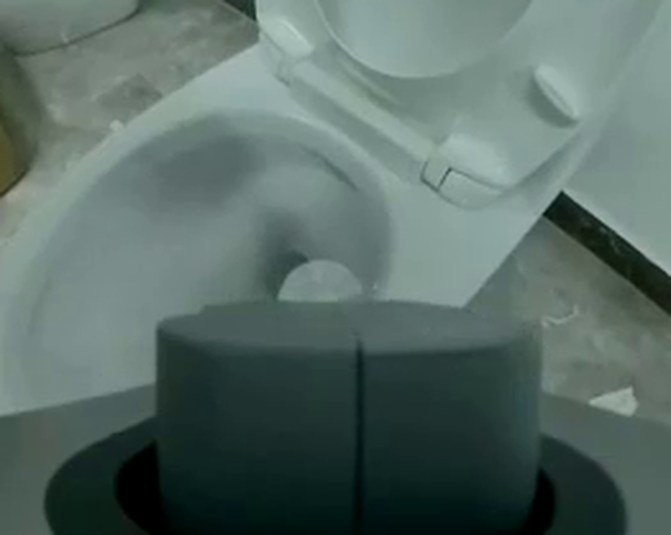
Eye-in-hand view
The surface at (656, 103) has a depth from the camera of 44.1 cm.
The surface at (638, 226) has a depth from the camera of 62.2 cm.
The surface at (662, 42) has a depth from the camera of 37.0 cm.
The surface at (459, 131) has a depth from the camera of 29.7 cm.
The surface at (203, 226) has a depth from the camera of 48.7 cm.
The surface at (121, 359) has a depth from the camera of 39.7 cm.
